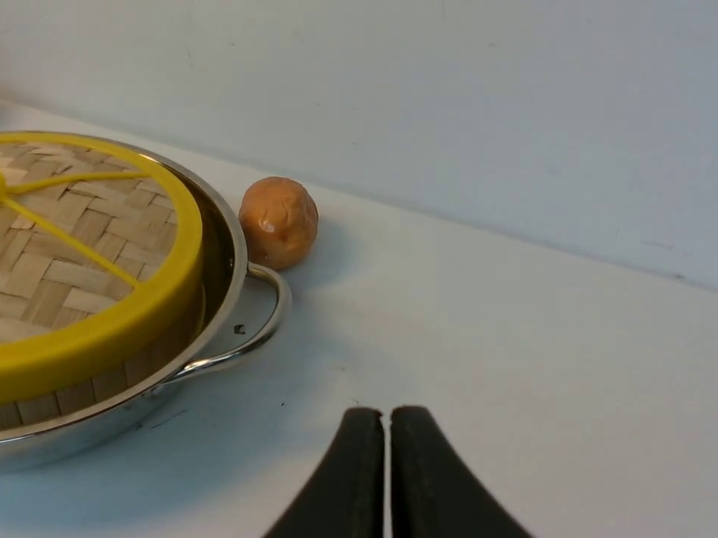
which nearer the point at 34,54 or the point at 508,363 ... The point at 508,363
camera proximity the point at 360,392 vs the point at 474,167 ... The point at 360,392
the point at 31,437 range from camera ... 31.8 cm
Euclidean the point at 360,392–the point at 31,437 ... 20.6 cm
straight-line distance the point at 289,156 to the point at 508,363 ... 28.0 cm
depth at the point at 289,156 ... 62.9 cm
